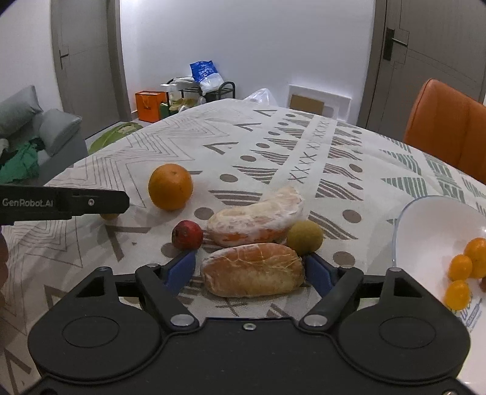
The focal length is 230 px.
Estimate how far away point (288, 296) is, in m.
0.142
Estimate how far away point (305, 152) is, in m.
0.286
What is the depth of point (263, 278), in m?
0.140
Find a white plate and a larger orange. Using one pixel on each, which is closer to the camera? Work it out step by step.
White plate: at (434, 228), depth ≈ 15.8 cm
Larger orange: at (169, 183), depth ≈ 18.4 cm
Comparison: 15.8 < 18.4
Answer: white plate
